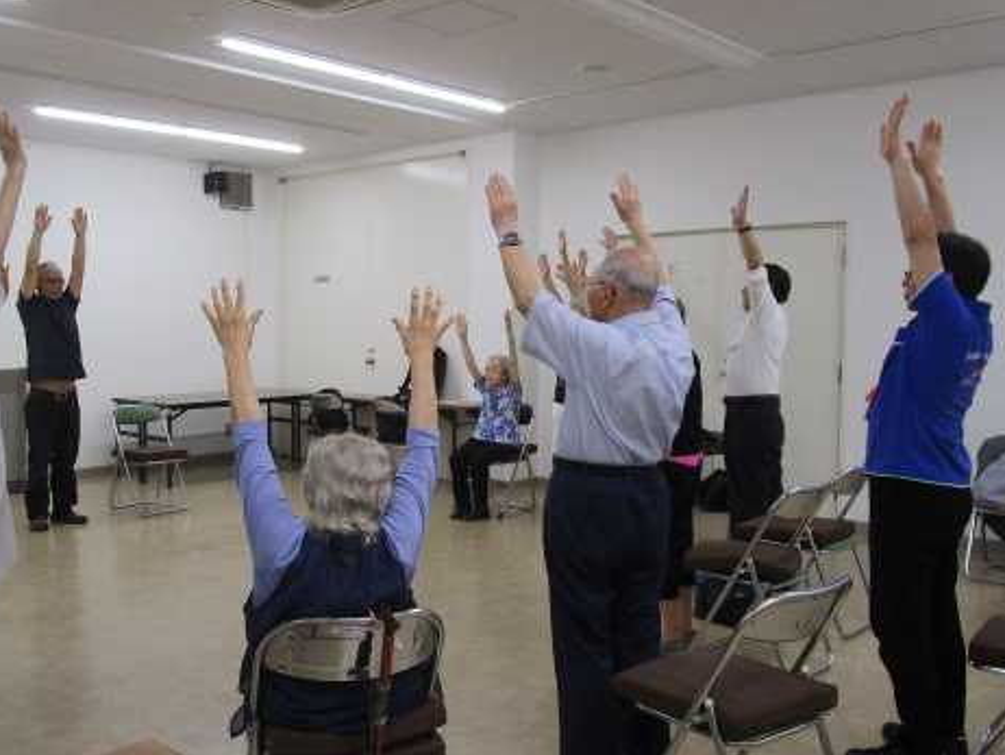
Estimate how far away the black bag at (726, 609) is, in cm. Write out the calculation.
Opposite edges: (695, 595), (757, 595)
True size ≈ 29.5 cm
Size in pixels = 757 − 695 = 62 px
Focal length ≈ 950 px
Distance = focal length × true size ÷ size in pixels = 950 × 29.5 ÷ 62 = 452.0 cm
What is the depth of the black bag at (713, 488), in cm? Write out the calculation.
Opposite edges: (716, 468), (716, 512)
True size ≈ 33.0 cm
Size in pixels = 512 − 468 = 44 px
Distance = focal length × true size ÷ size in pixels = 950 × 33.0 ÷ 44 = 712.5 cm
